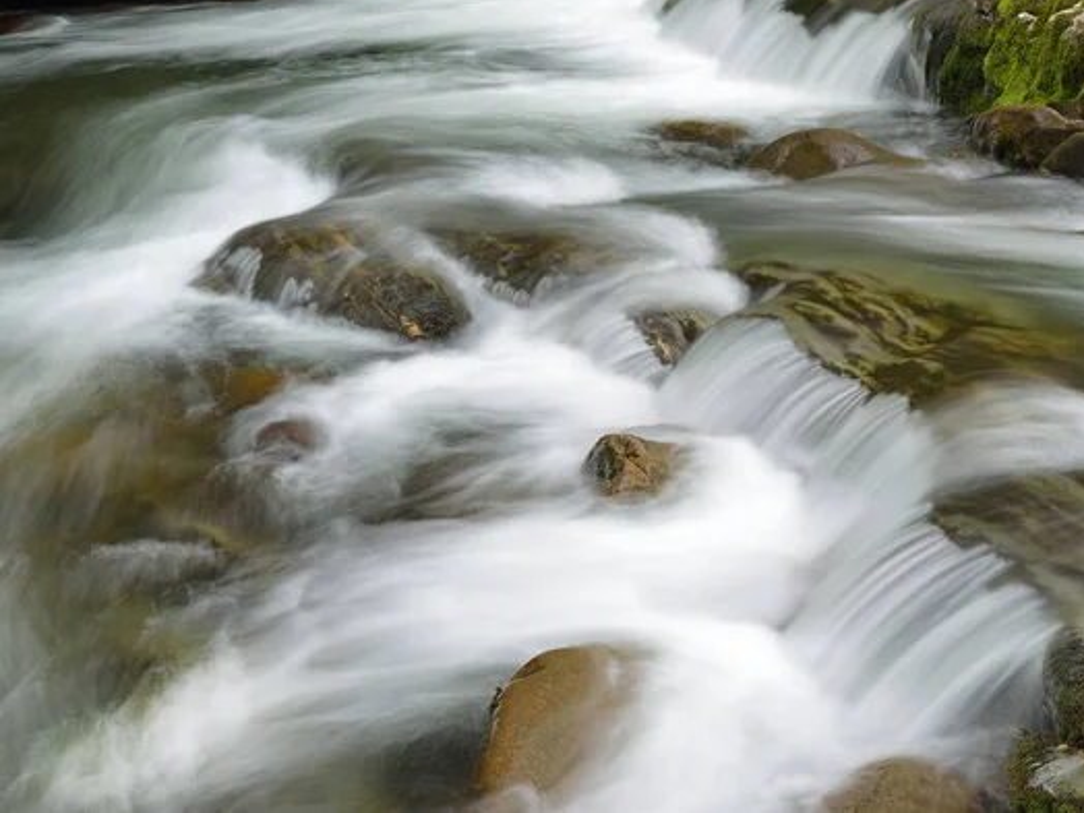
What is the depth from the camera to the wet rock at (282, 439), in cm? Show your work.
Opposite edges: (255, 436), (319, 440)
True span parallel to the image plane ~ 33.9 cm
Span in pixels = sqrt((319 - 255)**2 + (440 - 436)**2) = 64 px
Focal length ~ 1160 px
Depth = focal length * true span / span in pixels = 1160 * 33.9 / 64 = 614.4 cm
